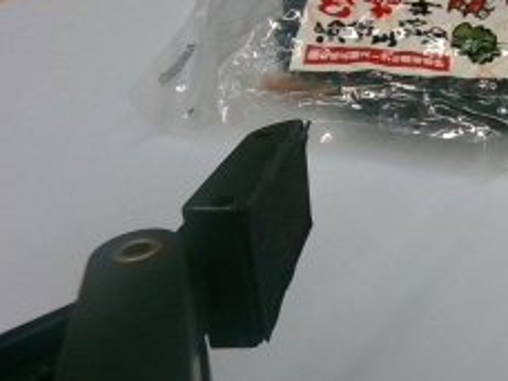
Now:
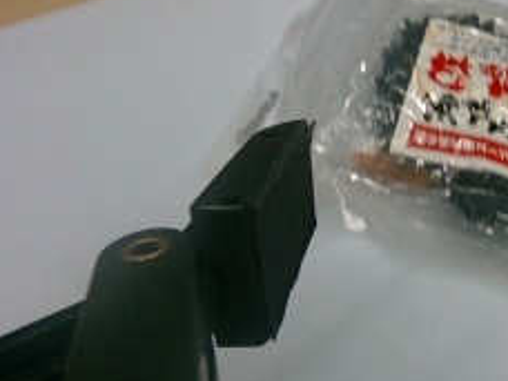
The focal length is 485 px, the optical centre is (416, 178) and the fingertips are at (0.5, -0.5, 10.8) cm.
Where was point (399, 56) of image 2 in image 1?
[295, 0]
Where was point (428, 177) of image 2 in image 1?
[325, 86]
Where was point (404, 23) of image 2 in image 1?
out of view
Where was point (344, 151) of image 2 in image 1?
[250, 75]
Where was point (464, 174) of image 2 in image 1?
[353, 77]
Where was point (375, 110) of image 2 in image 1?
[274, 41]
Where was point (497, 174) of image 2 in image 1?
[380, 73]
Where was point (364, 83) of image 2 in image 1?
[263, 22]
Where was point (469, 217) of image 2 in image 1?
[366, 111]
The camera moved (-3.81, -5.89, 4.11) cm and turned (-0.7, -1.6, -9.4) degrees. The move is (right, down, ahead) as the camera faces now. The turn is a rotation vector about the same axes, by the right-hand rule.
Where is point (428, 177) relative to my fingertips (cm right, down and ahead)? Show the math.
Match in image 1: (325, 86)
Lens distortion: small
Without the rotation = (325, 86) rotated by (0.7, 1.6, 9.4) degrees = (355, 68)
Shift in y = 68 - 177 = -109 px
Pixels from centre = 68 - 178 = -110 px
Depth = (focal length * move down - pixels from centre * move ahead) / shift = (485 * (-5.89) - (-110) * 4.11) / (-109) = (-2856.65 - (-452.1)) / (-109) = -2404.55 / (-109) = 22.1 cm
Right of the camera = (x - centre x) * depth / focal length = (428 - 416) * 22.1 / 485 = 0.5 cm
Down from the camera = (y - centre y) * depth / focal length = (177 - 178) * 22.1 / 485 = 0.0 cm
From the fingertips = (right, down, depth) - fingertips = (0.5, 0.0, 22.1) - (0.5, -0.5, 10.8) = (0.0, 0.5, 11.3) cm
Between the fingers? no
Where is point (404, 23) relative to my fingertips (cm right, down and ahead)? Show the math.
Match in image 1: out of view, so can't triangulate
Depth by eye ~ 27.0 cm
Right of the camera = (x - centre x) * depth / focal length = (404 - 416) * 27.0 / 485 = -0.7 cm
Down from the camera = (y - centre y) * depth / focal length = (23 - 178) * 27.0 / 485 = -8.6 cm
From the fingertips = (right, down, depth) - fingertips = (-0.7, -8.6, 27.0) - (0.5, -0.5, 10.8) = (-1.2, -8.1, 16.2) cm
Between the fingers? no
